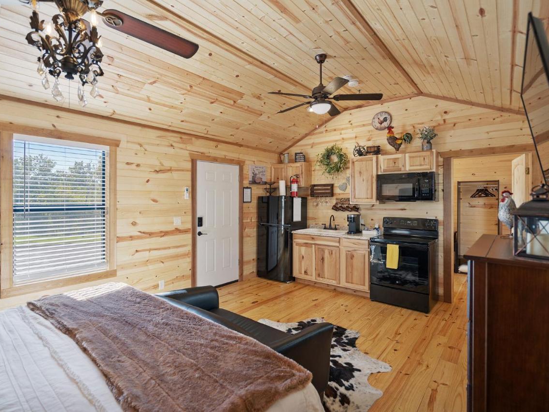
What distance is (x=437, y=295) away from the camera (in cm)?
429

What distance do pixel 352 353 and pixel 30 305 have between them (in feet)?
8.53

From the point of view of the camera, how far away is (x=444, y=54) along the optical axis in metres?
2.58

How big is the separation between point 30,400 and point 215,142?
13.4ft

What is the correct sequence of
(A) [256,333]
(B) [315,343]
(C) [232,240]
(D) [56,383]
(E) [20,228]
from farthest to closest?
1. (C) [232,240]
2. (E) [20,228]
3. (A) [256,333]
4. (B) [315,343]
5. (D) [56,383]

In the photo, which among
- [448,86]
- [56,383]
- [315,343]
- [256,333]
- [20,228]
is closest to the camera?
[56,383]

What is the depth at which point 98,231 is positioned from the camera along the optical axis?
3490 mm

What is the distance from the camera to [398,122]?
4.58 metres

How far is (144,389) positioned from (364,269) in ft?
12.2

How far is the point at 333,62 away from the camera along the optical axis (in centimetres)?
320

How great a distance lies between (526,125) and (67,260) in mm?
5573

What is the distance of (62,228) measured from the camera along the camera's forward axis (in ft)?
10.4

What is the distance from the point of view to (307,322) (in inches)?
138

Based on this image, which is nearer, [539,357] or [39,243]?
[539,357]

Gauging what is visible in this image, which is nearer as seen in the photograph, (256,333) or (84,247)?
(256,333)

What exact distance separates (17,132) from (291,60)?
2846 mm

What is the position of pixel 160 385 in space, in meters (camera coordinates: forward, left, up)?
(1.11, 0.43, -0.68)

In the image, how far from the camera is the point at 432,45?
247 cm

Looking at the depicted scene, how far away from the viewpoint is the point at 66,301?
1.95 meters

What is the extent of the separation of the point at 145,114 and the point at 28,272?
2.14m

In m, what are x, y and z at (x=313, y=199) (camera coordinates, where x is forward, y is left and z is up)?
(5.51, -0.70, 0.12)

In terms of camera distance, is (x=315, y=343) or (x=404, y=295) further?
(x=404, y=295)

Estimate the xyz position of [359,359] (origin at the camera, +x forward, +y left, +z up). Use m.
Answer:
(2.69, -0.75, -1.37)
